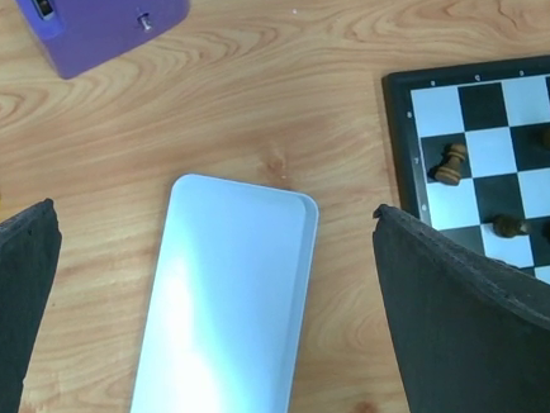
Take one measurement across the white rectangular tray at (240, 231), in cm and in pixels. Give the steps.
Actual size ≈ 10.1 cm
Opposite edges: (149, 309), (299, 336)
Size in the image = √((299 - 149)² + (336 - 309)²) = 152 px
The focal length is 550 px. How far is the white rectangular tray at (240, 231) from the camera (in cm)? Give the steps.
Distance from the camera = focal length × actual size / size in the image = 550 × 10.1 / 152 = 36.5 cm
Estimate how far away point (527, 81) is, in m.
0.38
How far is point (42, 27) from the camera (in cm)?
32.3
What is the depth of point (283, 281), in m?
0.37
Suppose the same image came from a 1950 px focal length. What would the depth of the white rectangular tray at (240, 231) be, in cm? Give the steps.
Distance from the camera = focal length × actual size / size in the image = 1950 × 10.1 / 152 = 129.6 cm
